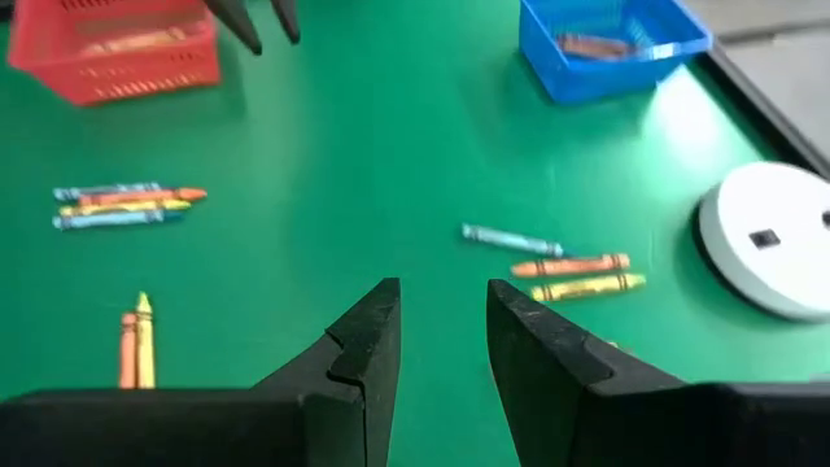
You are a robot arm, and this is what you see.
Input: To keep the blue crayon located at (68,222) in the shot while discarding one half, left or right, which half goes?
Output: right
Input: If this image is rotated 90 degrees counterclockwise, would the blue crayon located at (68,222) end up below or above the gripper?
Output: below
